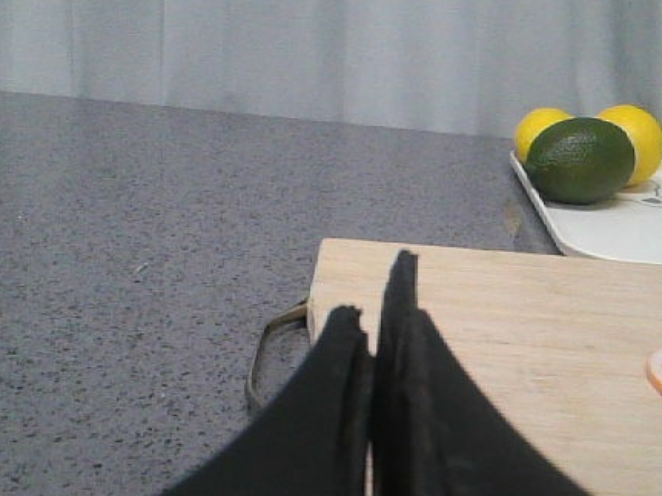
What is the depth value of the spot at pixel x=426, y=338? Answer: 0.105 meters
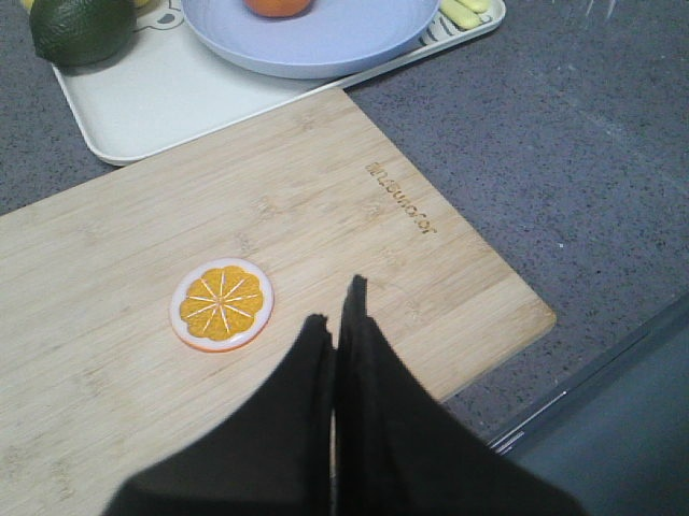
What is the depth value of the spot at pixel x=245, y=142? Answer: 0.383 meters
